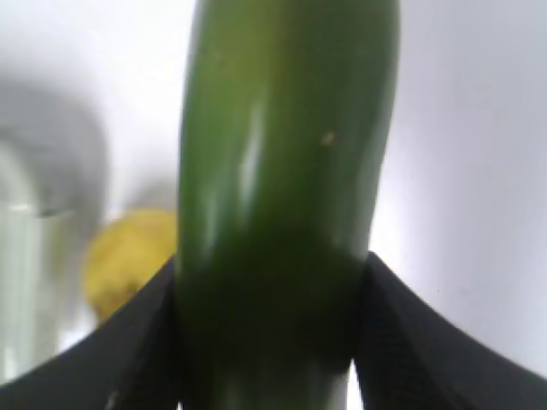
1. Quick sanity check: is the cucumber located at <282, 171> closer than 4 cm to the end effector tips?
no
